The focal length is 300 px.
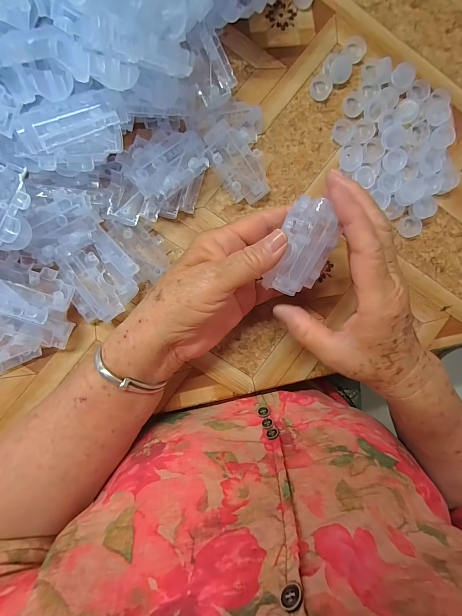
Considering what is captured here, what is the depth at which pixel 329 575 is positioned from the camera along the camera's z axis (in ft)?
0.50

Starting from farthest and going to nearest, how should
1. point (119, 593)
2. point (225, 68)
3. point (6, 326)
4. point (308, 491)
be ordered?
point (225, 68), point (6, 326), point (308, 491), point (119, 593)

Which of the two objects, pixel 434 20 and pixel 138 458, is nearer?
pixel 138 458

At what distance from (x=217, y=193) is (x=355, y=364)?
18.9cm

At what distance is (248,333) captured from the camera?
28.0cm

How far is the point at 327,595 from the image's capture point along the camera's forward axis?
14.5 centimetres

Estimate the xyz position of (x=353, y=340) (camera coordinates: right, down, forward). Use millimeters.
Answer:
(89, 23, 216)

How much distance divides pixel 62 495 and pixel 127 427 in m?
0.06

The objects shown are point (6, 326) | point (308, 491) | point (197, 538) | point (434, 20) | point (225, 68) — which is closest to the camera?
point (197, 538)

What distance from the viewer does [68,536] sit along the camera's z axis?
0.598ft

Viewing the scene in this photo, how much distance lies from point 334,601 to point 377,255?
0.18m

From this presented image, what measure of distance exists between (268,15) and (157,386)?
0.35 m

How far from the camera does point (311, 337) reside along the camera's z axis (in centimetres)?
22.4

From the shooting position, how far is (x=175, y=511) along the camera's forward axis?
197 millimetres

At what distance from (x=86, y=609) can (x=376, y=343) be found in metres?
0.22

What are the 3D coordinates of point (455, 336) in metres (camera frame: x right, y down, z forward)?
(0.230, 0.029, 0.305)

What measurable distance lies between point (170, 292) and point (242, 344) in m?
0.11

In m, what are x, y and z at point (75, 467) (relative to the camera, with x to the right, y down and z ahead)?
(-0.109, 0.111, 0.208)

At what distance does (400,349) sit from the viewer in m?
0.21

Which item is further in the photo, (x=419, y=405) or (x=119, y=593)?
(x=419, y=405)

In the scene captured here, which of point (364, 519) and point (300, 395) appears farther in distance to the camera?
point (300, 395)

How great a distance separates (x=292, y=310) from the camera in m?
0.23

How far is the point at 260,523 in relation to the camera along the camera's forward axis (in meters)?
0.18
